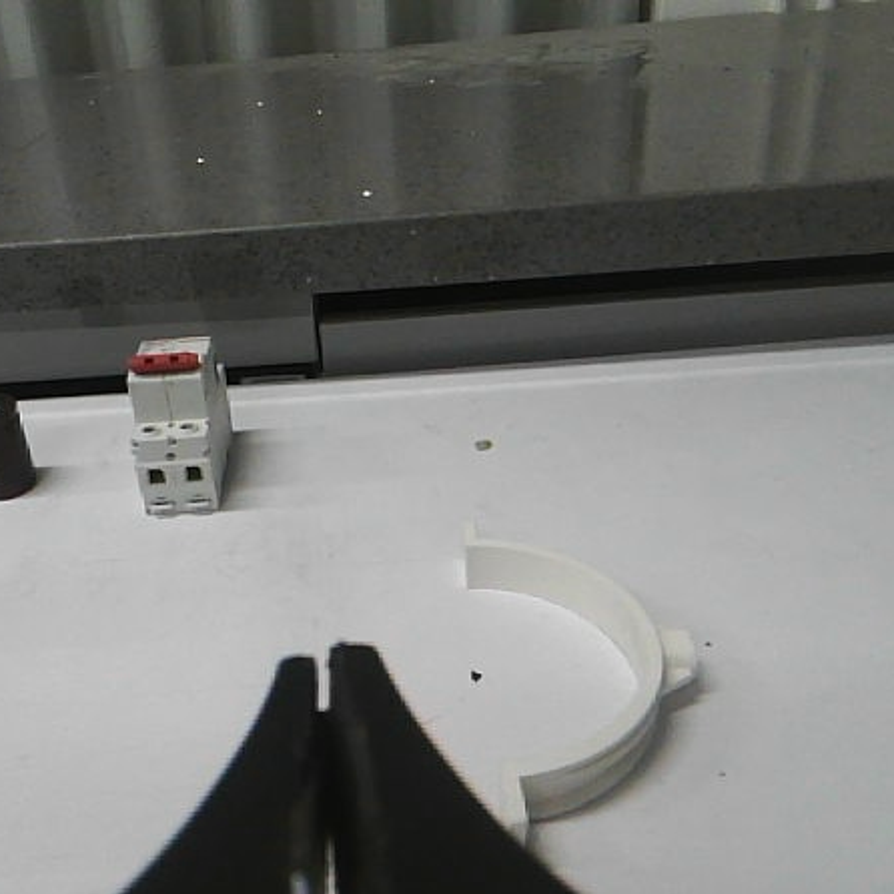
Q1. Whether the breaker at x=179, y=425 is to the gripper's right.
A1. no

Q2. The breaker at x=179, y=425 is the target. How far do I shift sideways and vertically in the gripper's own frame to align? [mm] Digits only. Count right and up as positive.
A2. -69, -75

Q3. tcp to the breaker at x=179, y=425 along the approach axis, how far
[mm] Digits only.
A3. 332

